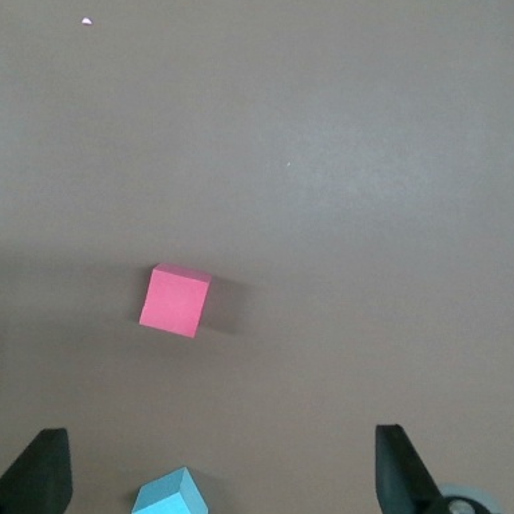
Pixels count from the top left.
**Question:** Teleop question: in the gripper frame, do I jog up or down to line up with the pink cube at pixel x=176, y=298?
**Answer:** Down.

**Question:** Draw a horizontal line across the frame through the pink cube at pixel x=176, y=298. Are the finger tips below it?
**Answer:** Yes.

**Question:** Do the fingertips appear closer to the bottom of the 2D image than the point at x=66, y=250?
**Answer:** Yes.

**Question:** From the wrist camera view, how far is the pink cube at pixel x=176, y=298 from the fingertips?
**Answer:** Around 37.5 cm.

